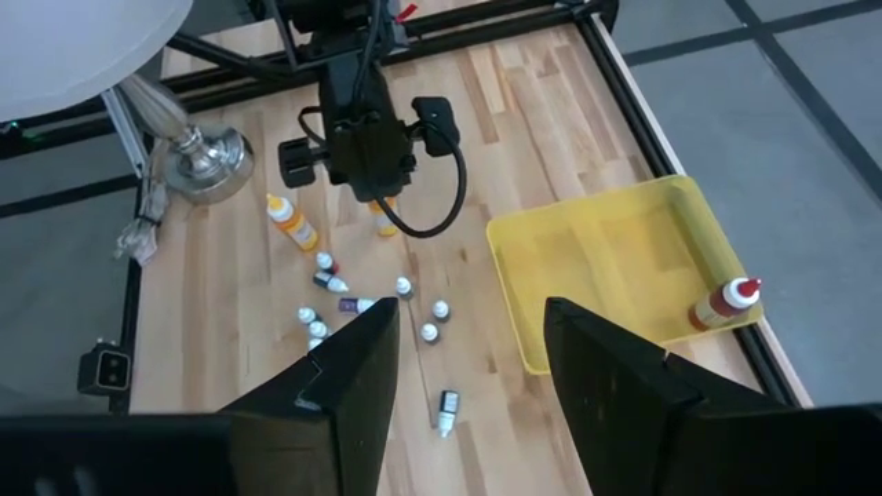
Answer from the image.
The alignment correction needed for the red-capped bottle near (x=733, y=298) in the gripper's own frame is 11.0 in right and 5.7 in down.
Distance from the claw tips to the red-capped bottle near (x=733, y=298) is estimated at 17.0 in.
